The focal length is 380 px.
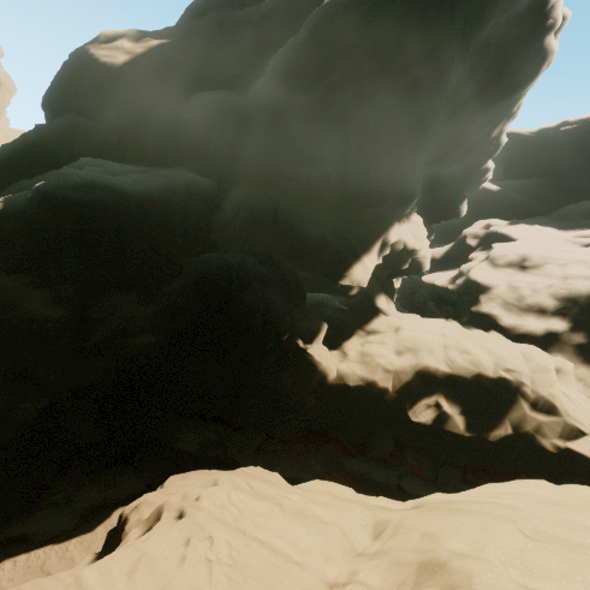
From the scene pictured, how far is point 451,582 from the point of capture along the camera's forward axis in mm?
6266

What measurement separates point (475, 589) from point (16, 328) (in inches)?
704

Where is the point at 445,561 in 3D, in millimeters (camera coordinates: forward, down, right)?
(6634, 4367, 2472)

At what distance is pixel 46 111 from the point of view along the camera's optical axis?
35.7 m

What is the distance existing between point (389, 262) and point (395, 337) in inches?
219

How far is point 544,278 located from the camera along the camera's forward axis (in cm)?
2671

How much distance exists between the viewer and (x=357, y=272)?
2164cm

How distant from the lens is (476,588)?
602 cm

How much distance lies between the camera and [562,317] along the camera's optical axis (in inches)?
960

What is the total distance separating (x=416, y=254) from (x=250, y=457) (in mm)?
17262

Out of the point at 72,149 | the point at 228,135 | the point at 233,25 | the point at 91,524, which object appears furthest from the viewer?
the point at 233,25

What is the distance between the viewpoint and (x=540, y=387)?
2025 centimetres

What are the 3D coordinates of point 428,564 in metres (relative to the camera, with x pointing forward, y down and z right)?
(6.74, 4.47, 2.23)

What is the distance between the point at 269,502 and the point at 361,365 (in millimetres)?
13607

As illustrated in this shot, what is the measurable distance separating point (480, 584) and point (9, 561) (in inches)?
634

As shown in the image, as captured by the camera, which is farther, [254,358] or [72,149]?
[72,149]

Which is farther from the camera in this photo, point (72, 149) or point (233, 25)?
point (233, 25)

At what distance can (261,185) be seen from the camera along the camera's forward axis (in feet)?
79.6

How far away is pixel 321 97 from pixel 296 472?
23.0 m

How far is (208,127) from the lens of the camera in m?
28.0

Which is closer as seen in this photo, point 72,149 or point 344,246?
point 344,246

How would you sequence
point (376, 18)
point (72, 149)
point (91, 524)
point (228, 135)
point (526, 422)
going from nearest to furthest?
1. point (91, 524)
2. point (526, 422)
3. point (376, 18)
4. point (228, 135)
5. point (72, 149)

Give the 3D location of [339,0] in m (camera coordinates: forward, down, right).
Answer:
(25.24, -20.26, 3.05)
